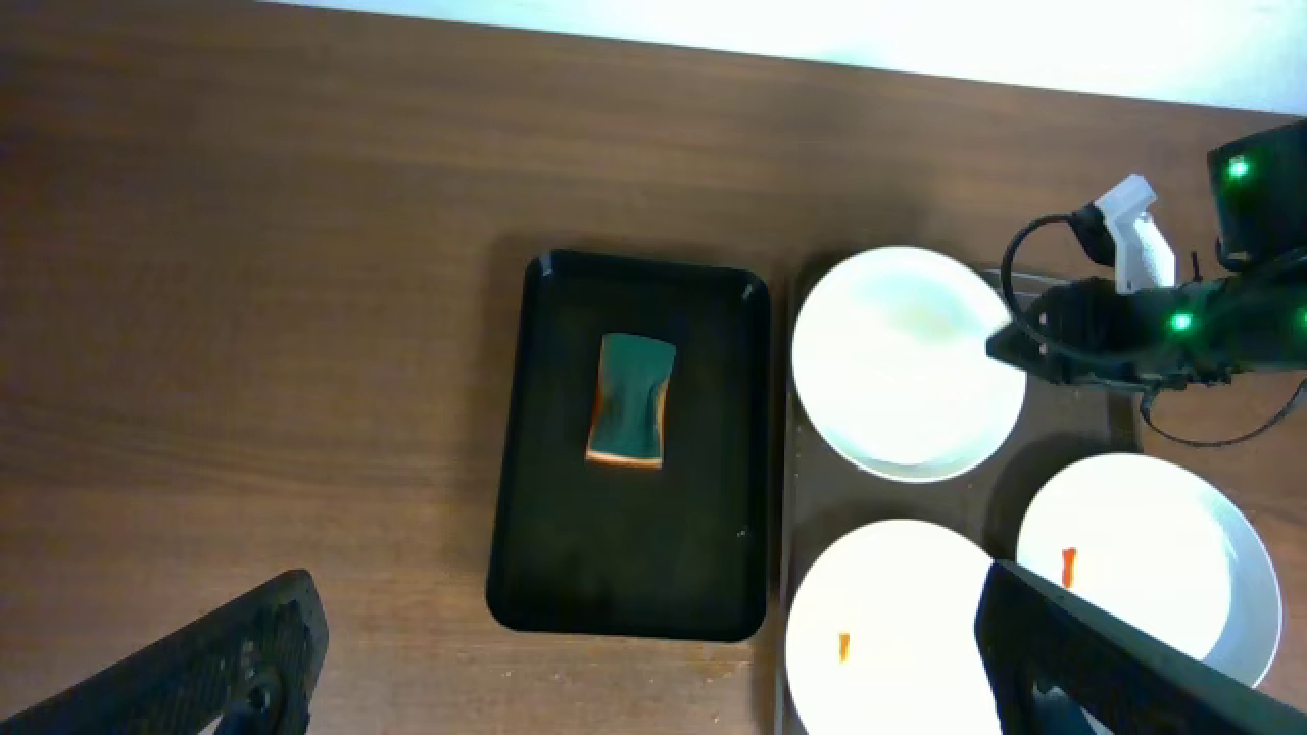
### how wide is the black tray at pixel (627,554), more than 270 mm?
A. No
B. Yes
A.

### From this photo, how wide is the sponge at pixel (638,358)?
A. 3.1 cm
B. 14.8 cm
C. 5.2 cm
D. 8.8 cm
C.

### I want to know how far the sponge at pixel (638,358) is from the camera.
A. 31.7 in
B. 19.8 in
B.

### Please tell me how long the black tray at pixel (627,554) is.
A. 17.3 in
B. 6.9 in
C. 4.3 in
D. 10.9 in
D.

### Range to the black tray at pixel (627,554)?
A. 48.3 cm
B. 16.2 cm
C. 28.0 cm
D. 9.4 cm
A.

